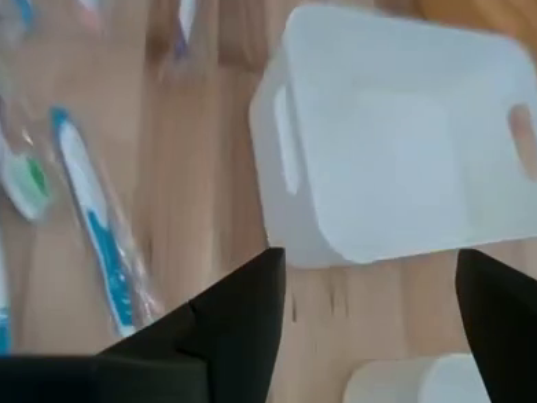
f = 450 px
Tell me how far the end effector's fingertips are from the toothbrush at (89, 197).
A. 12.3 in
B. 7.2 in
B.

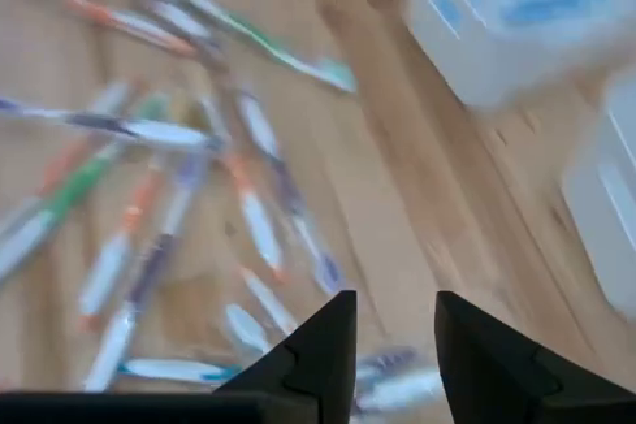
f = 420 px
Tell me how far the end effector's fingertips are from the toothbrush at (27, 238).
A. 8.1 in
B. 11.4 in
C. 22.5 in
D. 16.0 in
B.

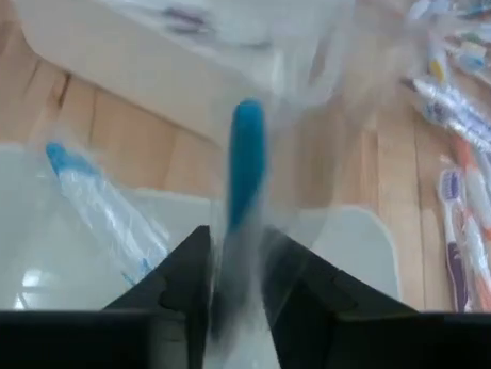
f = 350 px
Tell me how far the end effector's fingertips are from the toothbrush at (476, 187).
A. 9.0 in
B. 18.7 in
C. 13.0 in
C.

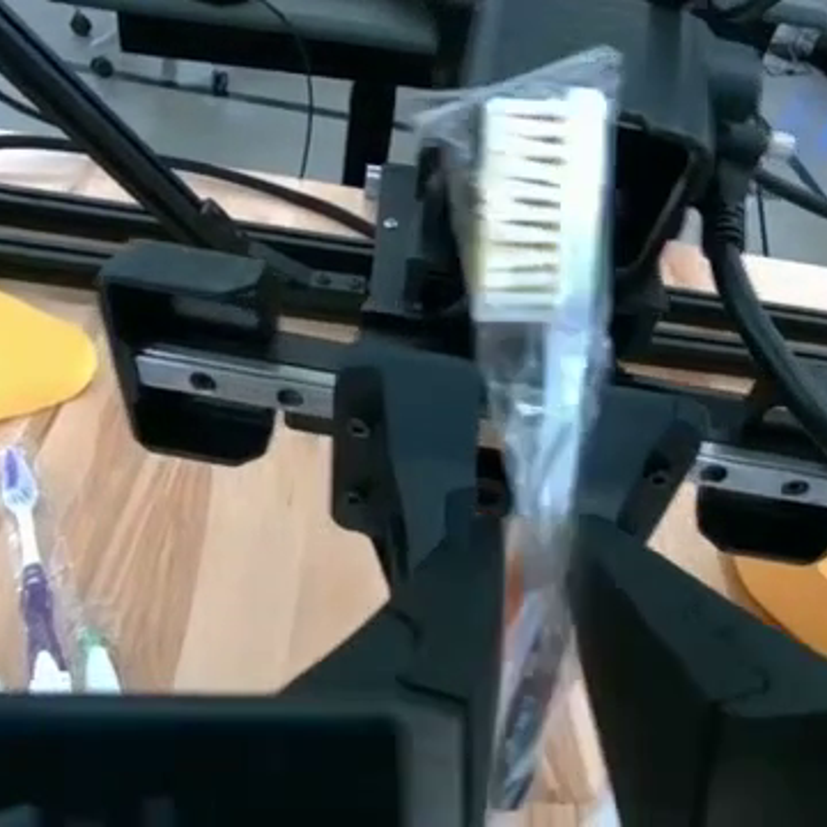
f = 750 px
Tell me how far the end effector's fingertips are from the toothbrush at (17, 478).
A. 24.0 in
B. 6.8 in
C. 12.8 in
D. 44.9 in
C.

